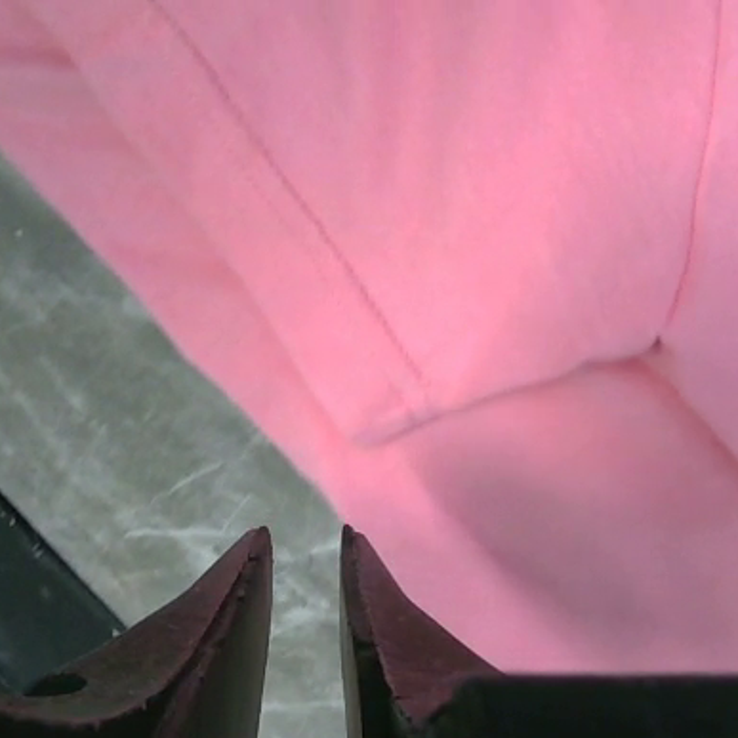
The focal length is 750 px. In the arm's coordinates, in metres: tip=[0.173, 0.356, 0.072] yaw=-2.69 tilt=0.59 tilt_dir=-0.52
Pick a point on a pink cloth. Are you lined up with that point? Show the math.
Pink cloth: pixel (557, 275)
Where the gripper would land: (389, 443)
Error right in the image ≈ 0.039 m
Error up in the image ≈ 0.047 m
Image right, in the arm's axes = (cos(yaw), sin(yaw)) = (cos(-2.69), sin(-2.69)) = (-0.900, -0.436)
Image up, in the arm's axes = (-sin(yaw), cos(yaw)) = (0.436, -0.900)
Move = error right × image right + error up × image up = 0.039 × (-0.900, -0.436) + 0.047 × (0.436, -0.900) = (-0.015, -0.059) m
Goal = tip + move = (0.173, 0.356) + (-0.015, -0.059) = (0.158, 0.297) m
Distance to move = √((-0.015)² + (-0.059)²) = 0.061 m
Lined up (within 0.02 m)? 0.061 ≥ 0.02, so no
